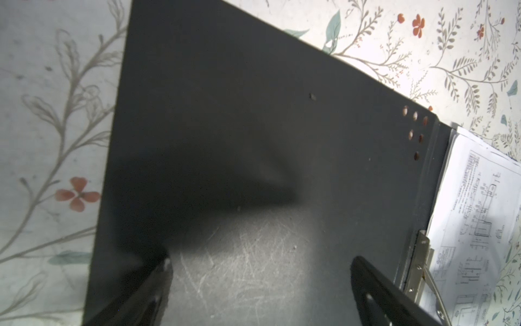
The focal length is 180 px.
[request] sideways + vertical offset from gripper axis to the black board near <254, 141>
[reply] Left 0.3 centimeters, up 5.1 centimeters
[request] By how much, and which way, is the clip near <420, 262> off to the side of the gripper?
[reply] Right 16.5 centimeters
[request] I want to know how far the clip near <420, 262> is from the camera.
[reply] 18.7 centimeters
